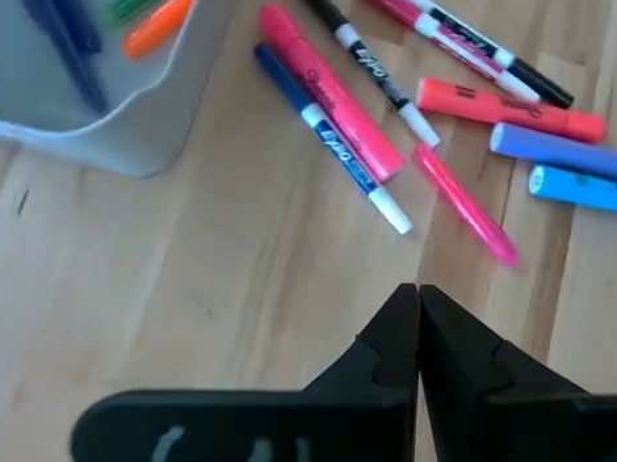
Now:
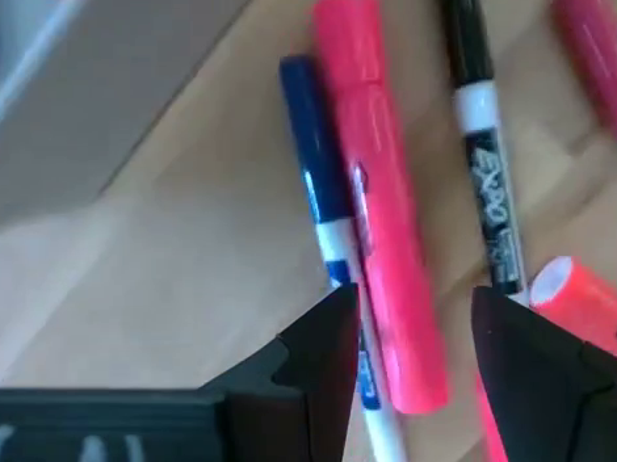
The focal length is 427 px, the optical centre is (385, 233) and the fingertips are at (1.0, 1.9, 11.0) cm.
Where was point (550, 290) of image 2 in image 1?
[422, 91]
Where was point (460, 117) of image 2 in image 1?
[342, 41]
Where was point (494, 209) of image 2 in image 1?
[377, 71]
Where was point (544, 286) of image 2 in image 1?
[418, 94]
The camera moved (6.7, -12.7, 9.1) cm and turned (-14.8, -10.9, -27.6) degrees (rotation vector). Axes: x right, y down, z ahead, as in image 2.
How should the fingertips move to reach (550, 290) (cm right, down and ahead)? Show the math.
Match in image 1: (422, 91)
Lens distortion: small
With the camera's turn undone = (422, 91) rotated by (14.8, 10.9, 27.6) degrees = (617, 9)
Disparity in y = 9 - 290 = -281 px
Pixels from centre = 9 - 233 = -224 px
Depth = (focal length · move down - pixels from centre · move ahead) / disparity = (427 · (-12.7) - (-224) · 9.1) / (-281) = (-5422.9 - (-2038.4)) / (-281) = -3384.5 / (-281) = 12.0 cm
Right of the camera = (x - centre x) · depth / focal length = (550 - 385) · 12.0 / 427 = 4.6 cm
Down from the camera = (y - centre y) · depth / focal length = (290 - 233) · 12.0 / 427 = 1.6 cm
From the fingertips = (right, down, depth) - fingertips = (4.6, 1.6, 12.0) - (1.0, 1.9, 11.0) = (3.6, -0.3, 1.0) cm
Between the fingers? maybe
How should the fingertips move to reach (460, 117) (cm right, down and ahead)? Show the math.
Match in image 1: (342, 41)
Lens distortion: small
With the camera's turn undone = (342, 41) rotated by (14.8, 10.9, 27.6) degrees = (563, -91)
Disparity in y = -91 - 117 = -208 px
Pixels from centre = -91 - 233 = -324 px
Depth = (focal length · move down - pixels from centre · move ahead) / disparity = (427 · (-12.7) - (-324) · 9.1) / (-208) = (-5422.9 - (-2948.4)) / (-208) = -2474.5 / (-208) = 11.9 cm
Right of the camera = (x - centre x) · depth / focal length = (460 - 385) · 11.9 / 427 = 2.1 cm
Down from the camera = (y - centre y) · depth / focal length = (117 - 233) · 11.9 / 427 = -3.2 cm
From the fingertips = (right, down, depth) - fingertips = (2.1, -3.2, 11.9) - (1.0, 1.9, 11.0) = (1.1, -5.1, 0.9) cm
Between the fingers? no
